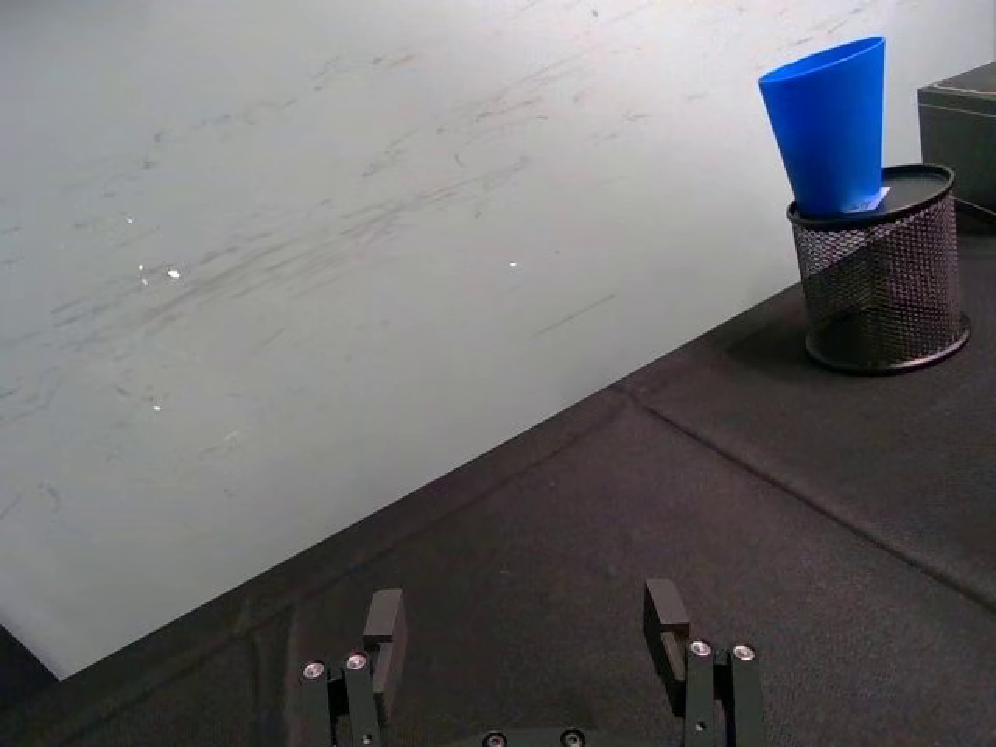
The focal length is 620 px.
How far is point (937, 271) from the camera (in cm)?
33.6
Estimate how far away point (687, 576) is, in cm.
28.7
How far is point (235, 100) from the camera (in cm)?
56.8
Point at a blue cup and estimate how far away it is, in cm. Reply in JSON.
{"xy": [825, 97], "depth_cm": 32.0}
